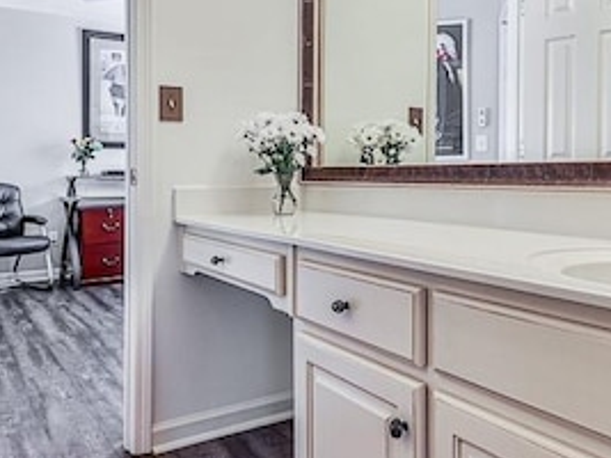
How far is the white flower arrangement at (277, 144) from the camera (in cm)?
209.4
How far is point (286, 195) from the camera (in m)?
2.166
